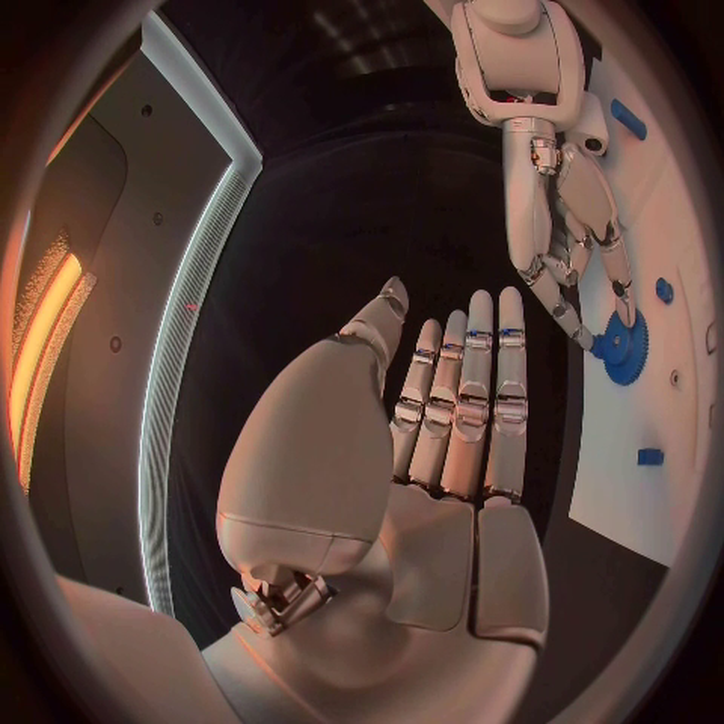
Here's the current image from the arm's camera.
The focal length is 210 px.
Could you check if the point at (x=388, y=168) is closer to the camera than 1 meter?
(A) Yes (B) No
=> A
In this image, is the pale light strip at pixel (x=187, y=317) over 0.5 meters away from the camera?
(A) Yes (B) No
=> A
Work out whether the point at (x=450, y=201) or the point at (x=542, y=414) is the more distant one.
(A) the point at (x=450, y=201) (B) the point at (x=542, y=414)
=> A
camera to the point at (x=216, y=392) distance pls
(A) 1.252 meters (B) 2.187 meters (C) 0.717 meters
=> C
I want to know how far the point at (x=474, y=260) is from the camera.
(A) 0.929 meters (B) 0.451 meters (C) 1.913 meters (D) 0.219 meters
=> B
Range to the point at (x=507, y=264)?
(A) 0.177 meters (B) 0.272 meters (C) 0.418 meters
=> C
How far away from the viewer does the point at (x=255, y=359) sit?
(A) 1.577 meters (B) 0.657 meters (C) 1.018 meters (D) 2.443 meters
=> B
